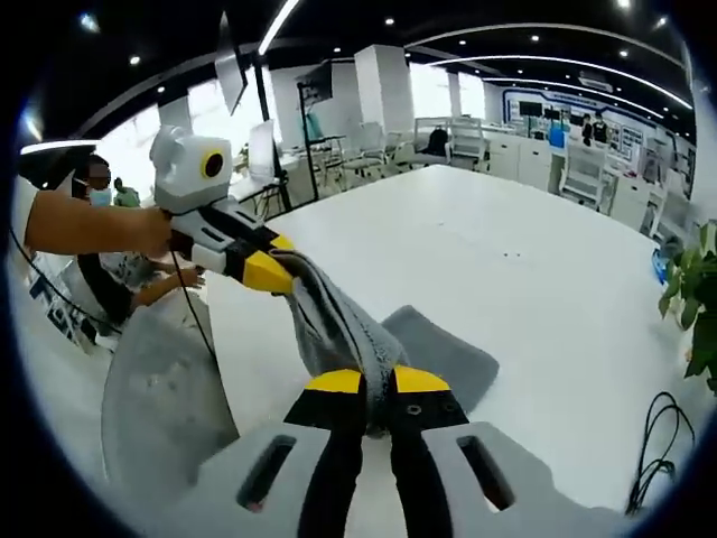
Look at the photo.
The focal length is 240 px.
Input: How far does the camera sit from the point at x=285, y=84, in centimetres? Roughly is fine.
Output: 352 centimetres
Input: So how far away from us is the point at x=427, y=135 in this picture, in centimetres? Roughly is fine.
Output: 279 centimetres
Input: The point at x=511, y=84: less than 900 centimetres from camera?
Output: yep
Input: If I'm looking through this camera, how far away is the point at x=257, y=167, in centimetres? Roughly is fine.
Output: 91 centimetres
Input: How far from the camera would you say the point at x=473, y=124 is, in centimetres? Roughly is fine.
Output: 236 centimetres
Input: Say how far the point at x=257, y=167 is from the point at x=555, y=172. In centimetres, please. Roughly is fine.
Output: 278 centimetres
